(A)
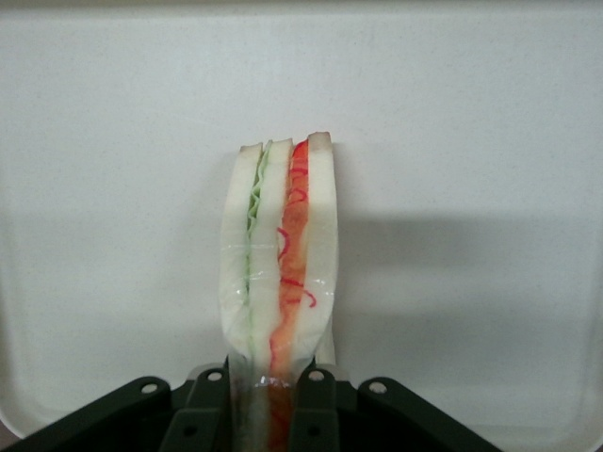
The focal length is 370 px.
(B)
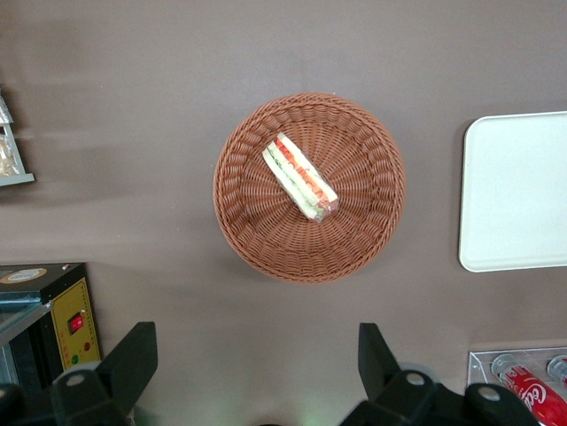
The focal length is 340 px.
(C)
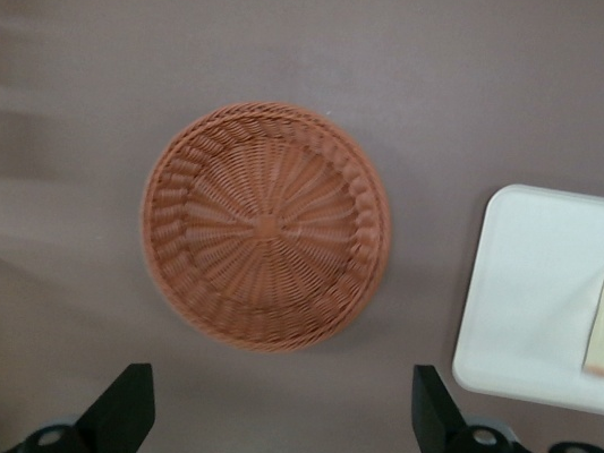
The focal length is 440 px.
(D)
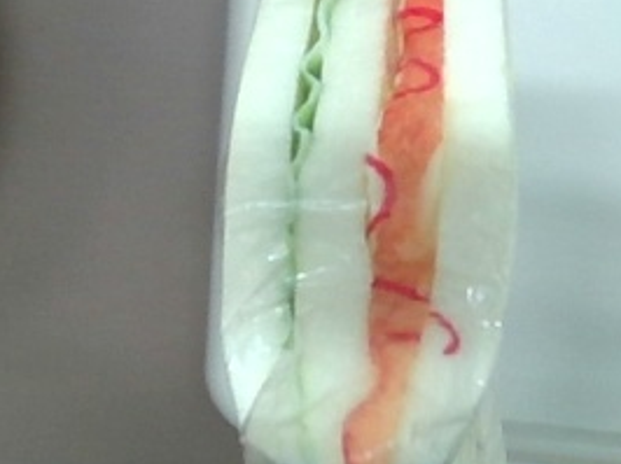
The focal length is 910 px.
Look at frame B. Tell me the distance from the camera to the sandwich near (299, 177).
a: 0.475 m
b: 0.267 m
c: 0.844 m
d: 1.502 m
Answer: a: 0.475 m
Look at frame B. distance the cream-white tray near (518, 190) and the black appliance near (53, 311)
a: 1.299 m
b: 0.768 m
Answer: b: 0.768 m
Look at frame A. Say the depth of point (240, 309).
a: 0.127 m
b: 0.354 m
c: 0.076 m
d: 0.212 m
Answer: a: 0.127 m
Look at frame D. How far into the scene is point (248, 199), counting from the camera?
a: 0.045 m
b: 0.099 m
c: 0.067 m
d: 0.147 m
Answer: d: 0.147 m
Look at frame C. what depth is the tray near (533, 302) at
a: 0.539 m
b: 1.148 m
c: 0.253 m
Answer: a: 0.539 m
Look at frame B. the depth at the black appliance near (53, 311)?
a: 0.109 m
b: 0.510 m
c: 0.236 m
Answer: b: 0.510 m
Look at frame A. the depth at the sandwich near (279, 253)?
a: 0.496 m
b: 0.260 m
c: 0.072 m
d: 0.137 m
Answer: d: 0.137 m
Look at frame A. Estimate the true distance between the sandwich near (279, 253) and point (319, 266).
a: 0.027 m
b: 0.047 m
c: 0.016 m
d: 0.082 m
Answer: c: 0.016 m
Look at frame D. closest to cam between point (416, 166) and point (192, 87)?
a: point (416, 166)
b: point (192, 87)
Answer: a: point (416, 166)
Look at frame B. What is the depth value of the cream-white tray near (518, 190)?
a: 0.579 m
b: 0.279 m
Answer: a: 0.579 m
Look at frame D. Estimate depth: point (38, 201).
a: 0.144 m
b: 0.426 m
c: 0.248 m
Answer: b: 0.426 m
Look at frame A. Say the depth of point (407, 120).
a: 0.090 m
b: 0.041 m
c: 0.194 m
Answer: c: 0.194 m
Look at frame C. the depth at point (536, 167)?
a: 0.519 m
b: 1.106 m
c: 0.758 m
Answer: a: 0.519 m
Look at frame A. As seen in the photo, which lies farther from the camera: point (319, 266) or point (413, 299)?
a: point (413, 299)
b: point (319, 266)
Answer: a: point (413, 299)
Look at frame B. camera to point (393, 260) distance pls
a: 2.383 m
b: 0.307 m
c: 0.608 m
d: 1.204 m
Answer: c: 0.608 m
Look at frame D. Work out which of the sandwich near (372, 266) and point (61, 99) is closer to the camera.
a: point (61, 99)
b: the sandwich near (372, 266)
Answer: b: the sandwich near (372, 266)
